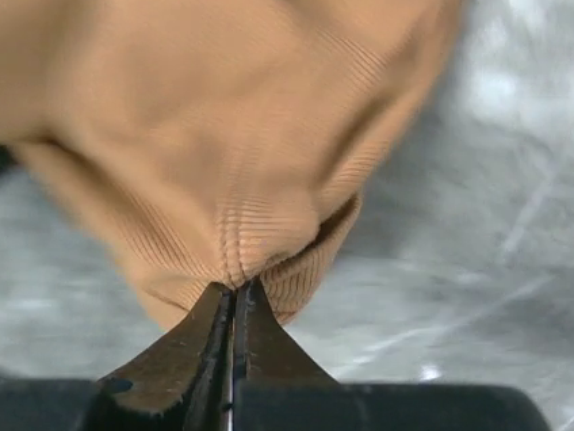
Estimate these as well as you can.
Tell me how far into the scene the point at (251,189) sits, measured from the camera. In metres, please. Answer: It's about 0.158 metres away.
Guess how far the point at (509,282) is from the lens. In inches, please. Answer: 7.2 inches from the camera.
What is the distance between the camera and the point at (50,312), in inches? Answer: I'd estimate 10.4 inches.
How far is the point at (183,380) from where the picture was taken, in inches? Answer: 3.0 inches or so.
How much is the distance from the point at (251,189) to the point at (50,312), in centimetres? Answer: 16.4 centimetres
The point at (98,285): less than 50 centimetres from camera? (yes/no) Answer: Yes.
